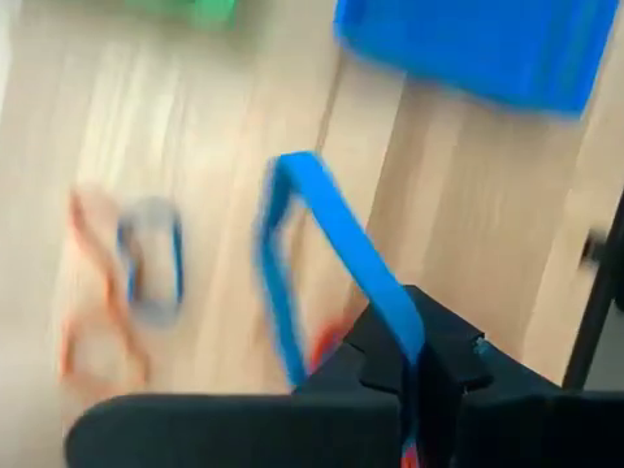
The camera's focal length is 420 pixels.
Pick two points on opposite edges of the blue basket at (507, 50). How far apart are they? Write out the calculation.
Physical size ≈ 13.4 cm
Edge pixels: (371, 57), (599, 57)
Size in pixels = 599 - 371 = 228 px
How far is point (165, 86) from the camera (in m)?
0.26
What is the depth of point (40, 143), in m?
0.26
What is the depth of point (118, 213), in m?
0.27
